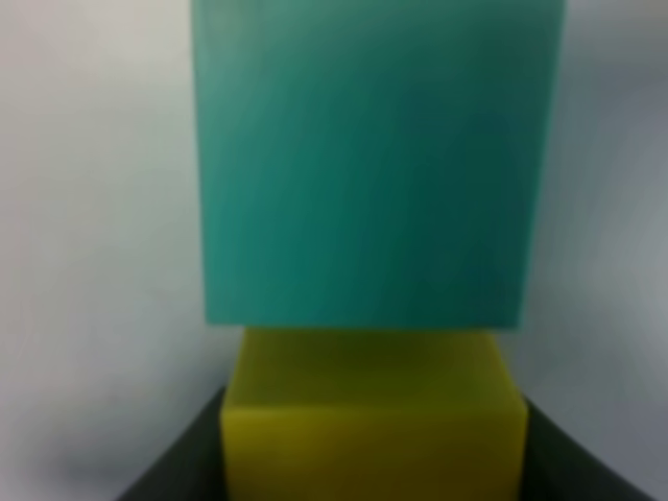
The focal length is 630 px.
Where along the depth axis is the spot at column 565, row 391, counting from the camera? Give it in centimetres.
~11.0 cm
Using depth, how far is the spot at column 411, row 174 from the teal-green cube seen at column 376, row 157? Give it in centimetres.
~0.5 cm
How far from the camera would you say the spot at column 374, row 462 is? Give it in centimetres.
~10.4 cm
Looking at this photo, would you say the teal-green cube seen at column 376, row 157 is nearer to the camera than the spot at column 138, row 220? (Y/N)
Y
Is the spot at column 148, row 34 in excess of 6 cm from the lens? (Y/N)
Y
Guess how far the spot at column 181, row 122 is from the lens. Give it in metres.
~0.126 m
